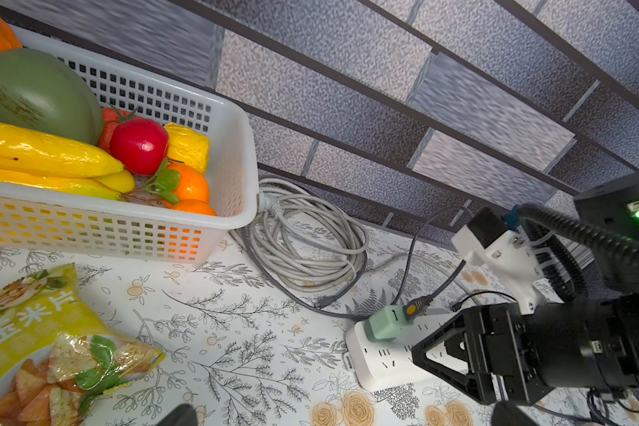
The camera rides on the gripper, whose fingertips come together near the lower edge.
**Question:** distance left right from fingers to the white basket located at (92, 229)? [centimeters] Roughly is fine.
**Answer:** Left: 23 cm

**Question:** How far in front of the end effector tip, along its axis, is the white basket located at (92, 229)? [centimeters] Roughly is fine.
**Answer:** 19 cm

